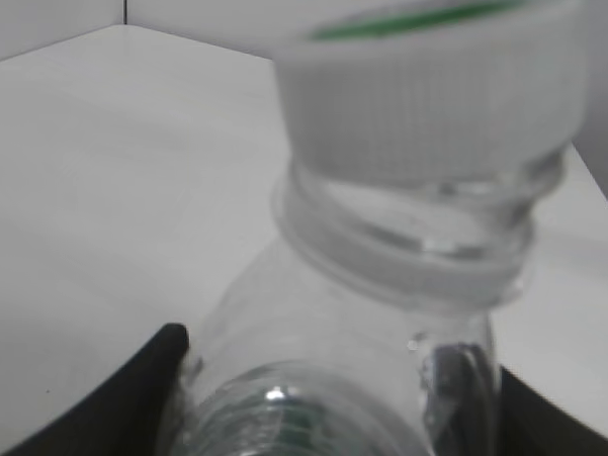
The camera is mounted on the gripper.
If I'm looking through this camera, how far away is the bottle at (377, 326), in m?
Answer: about 0.286 meters
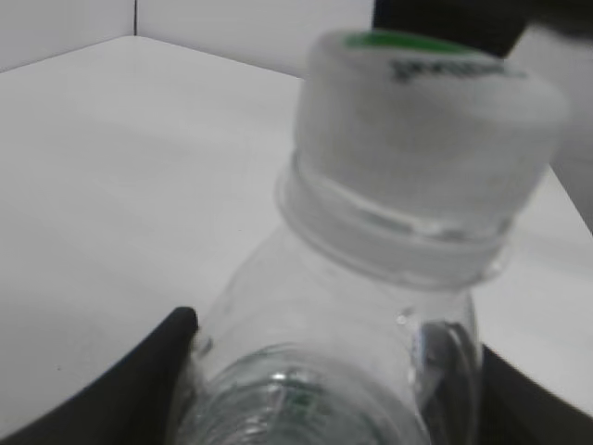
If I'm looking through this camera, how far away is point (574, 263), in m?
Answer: about 0.382 meters
